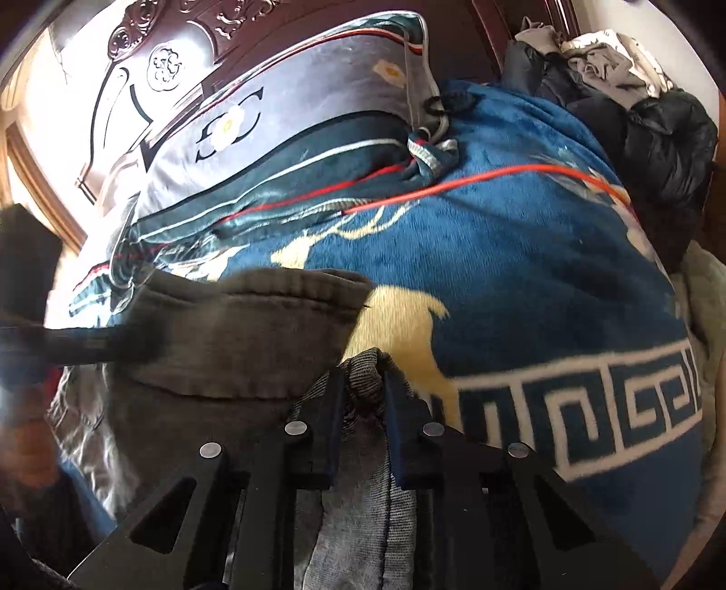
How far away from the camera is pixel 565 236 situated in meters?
0.151

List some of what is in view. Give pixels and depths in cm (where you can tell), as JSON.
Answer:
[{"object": "carved headboard", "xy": [135, 59]}, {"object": "pants", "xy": [367, 367], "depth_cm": 11.7}]

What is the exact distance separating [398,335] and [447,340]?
0.102 feet

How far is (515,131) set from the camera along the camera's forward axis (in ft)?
0.773

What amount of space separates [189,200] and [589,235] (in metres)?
0.556

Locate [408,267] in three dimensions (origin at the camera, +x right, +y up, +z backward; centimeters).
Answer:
(3.4, 2.4, -19.5)

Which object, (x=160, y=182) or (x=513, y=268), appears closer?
(x=513, y=268)

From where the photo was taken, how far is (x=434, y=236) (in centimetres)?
20.0

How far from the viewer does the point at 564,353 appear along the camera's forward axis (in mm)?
116

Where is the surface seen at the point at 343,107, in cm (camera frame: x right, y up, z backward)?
(-1.9, 22.3, -26.3)

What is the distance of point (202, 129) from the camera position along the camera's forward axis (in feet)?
1.310

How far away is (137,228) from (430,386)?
65.5cm

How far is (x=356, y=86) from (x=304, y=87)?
78mm

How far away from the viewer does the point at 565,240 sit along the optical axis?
0.150m

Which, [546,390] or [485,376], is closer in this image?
[546,390]

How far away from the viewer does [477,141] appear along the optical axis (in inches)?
9.47

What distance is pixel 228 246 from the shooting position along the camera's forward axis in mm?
346

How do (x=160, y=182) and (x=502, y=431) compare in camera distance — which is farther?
(x=160, y=182)
